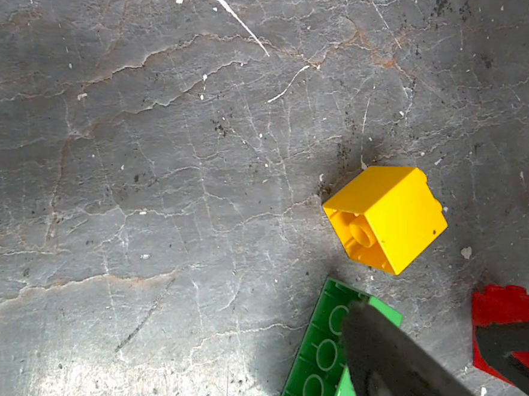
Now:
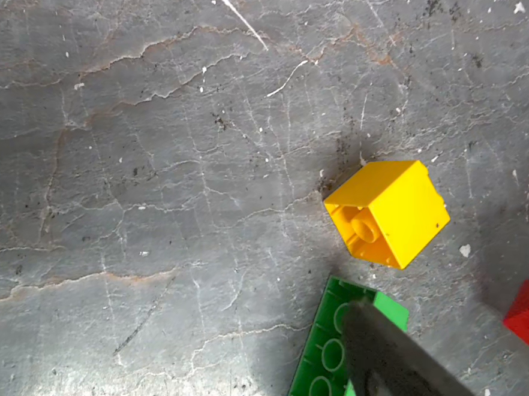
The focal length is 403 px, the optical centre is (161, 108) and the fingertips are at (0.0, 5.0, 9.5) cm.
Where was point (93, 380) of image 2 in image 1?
[96, 374]
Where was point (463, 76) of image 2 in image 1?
[471, 78]
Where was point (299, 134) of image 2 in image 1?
[299, 139]
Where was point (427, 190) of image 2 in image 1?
[425, 197]
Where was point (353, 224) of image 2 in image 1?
[351, 228]
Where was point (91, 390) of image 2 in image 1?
[95, 383]
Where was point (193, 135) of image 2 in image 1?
[193, 142]
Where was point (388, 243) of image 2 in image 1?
[383, 249]
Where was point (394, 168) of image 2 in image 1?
[392, 175]
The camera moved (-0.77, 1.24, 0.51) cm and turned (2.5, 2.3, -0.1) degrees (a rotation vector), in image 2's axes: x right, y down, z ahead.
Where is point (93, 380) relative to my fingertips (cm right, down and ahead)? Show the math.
Match in image 1: (96, 374)
Lens distortion: small
With the camera's turn undone = (96, 374) rotated by (-2.5, -2.3, 0.1) degrees = (77, 402)
Disparity in y = 402 − 380 = 22 px
Pixels from centre = 402 − 108 = 294 px
Depth = (focal length × move down − pixels from centre × move ahead) / disparity = (403 × 1.24 − 294 × 0.51) / 22 = (499.72 − 149.94) / 22 = 349.78 / 22 = 15.9 cm
Right of the camera ≈ -2.7 cm
Down from the camera ≈ 10.1 cm
From the fingertips = (right, down, depth) − fingertips = (-2.7, 10.1, 15.9) − (0.0, 5.0, 9.5) = (-2.7, 5.1, 6.4) cm
Is that point where the fingertips would close? no
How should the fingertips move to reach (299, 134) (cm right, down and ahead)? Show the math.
Match in image 1: (299, 139)
Lens distortion: small
With the camera's turn undone = (299, 139) rotated by (-2.5, -2.3, 0.1) degrees = (282, 156)
Disparity in y = 156 − 134 = 22 px
Pixels from centre = 156 − 108 = 48 px
Depth = (focal length × move down − pixels from centre × move ahead) / disparity = (403 × 1.24 − 48 × 0.51) / 22 = (499.72 − 24.48) / 22 = 475.24 / 22 = 21.6 cm
Right of the camera = (x − centre x) × depth / focal length = (299 − 161) × 21.6 / 403 = 7.4 cm
Down from the camera = (y − centre y) × depth / focal length = (134 − 108) × 21.6 / 403 = 1.4 cm
From the fingertips = (right, down, depth) − fingertips = (7.4, 1.4, 21.6) − (0.0, 5.0, 9.5) = (7.4, -3.6, 12.1) cm
Is that point where the fingertips would close? no
